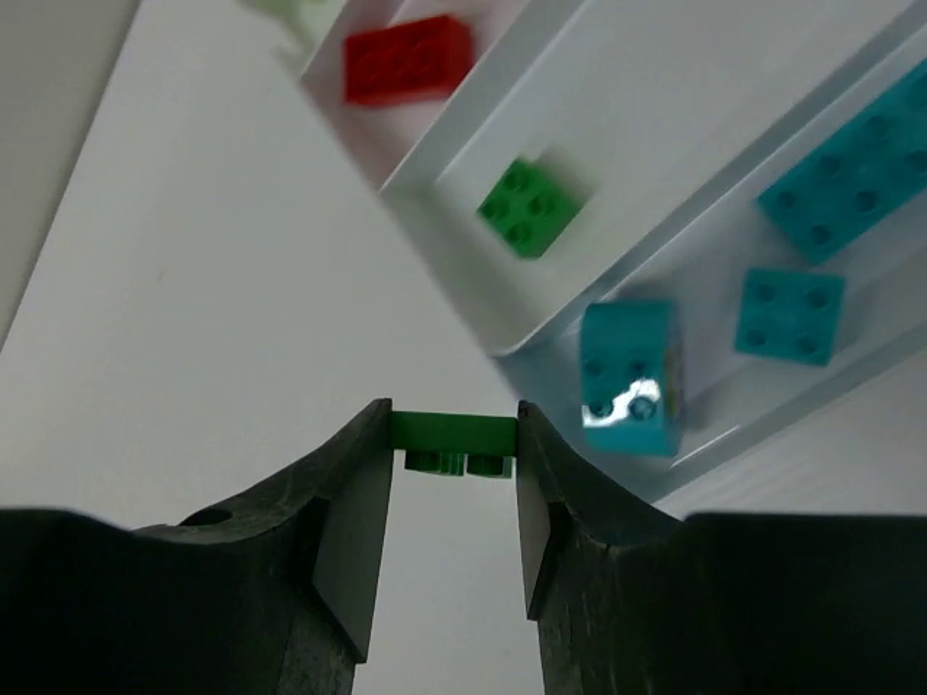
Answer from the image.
Q1. the green brick @ (x=526, y=209) how wide
Measure in cm. Just the number.
A1. 3.5

Q2. What is the distance between the camera and the green brick @ (x=526, y=209)? Measure in cm. Just the number.
A2. 24.2

Q3. Distance of the adjoining red plastic brick @ (x=416, y=61) relative to the green brick @ (x=526, y=209)? Measure in cm. Just the number.
A3. 9.3

